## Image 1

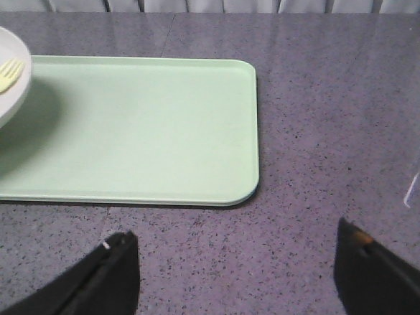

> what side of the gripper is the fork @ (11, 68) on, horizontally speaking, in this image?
left
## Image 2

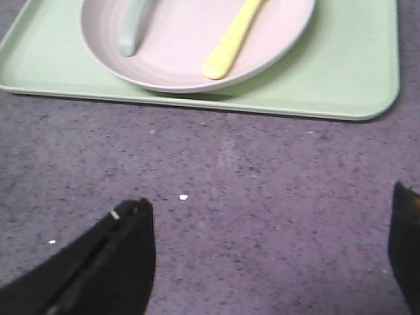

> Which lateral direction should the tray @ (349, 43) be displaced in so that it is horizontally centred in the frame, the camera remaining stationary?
left
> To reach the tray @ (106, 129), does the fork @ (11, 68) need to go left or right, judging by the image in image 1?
right
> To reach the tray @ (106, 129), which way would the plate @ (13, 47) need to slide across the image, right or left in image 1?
right
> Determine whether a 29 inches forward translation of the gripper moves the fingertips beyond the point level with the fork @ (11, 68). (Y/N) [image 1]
Y
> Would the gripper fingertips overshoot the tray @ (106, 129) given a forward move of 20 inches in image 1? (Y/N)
Y
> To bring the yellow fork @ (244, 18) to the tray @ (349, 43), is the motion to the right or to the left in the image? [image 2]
right
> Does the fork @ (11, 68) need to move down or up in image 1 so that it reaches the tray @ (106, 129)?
down
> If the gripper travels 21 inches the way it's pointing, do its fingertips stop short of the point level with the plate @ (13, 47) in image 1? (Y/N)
N
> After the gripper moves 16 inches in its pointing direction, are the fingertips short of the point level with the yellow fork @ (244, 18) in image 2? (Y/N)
N
